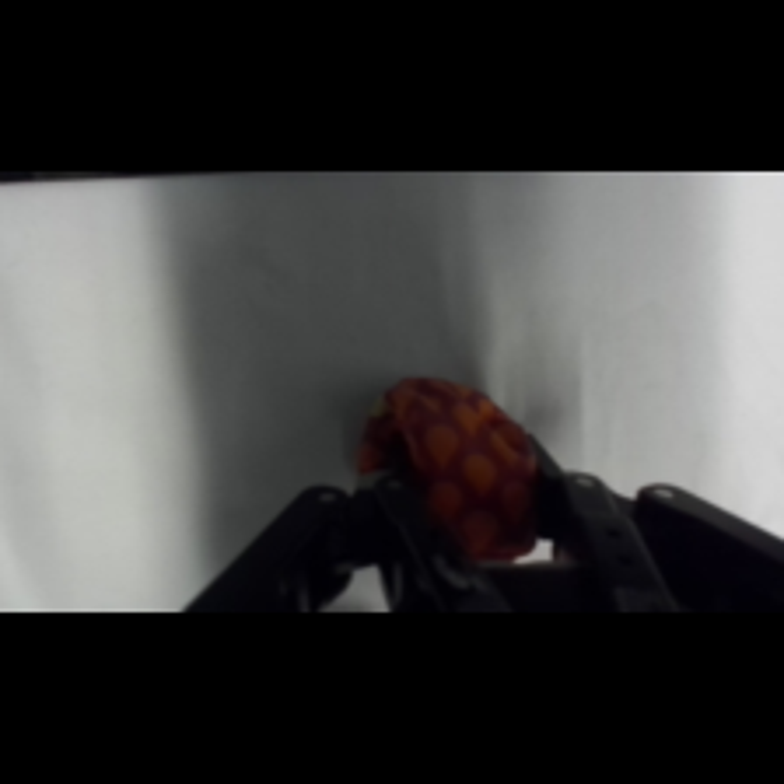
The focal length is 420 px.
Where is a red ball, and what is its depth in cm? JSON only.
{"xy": [460, 467], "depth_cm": 12.1}
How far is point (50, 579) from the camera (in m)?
0.153
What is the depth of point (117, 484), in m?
0.154
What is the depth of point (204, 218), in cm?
15.3
